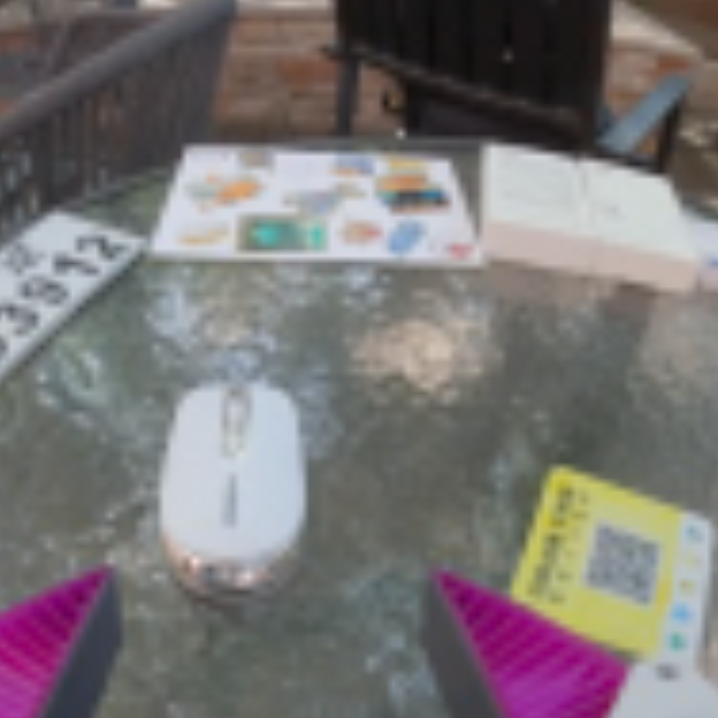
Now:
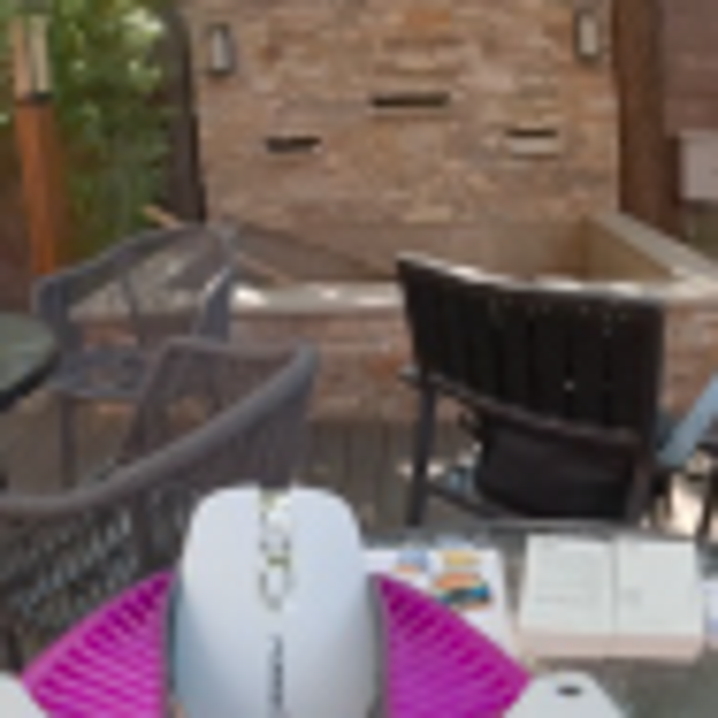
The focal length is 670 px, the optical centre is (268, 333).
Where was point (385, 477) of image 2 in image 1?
hidden
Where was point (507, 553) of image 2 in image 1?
[461, 165]
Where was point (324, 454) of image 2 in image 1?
hidden
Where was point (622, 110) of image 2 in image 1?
out of view
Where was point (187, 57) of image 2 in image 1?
out of view
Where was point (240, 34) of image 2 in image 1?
out of view
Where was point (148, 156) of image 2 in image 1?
out of view
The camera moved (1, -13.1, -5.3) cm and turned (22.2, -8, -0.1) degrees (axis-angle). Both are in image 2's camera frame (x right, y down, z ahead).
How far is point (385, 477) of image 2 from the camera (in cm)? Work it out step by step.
In image 1: hidden, so can't triangulate
Depth by eye ≈ 200.9 cm
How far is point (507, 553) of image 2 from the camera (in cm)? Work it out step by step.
In image 1: (461, 165)
Lens distortion: too large to triangulate
Depth by eye ≈ 54.3 cm
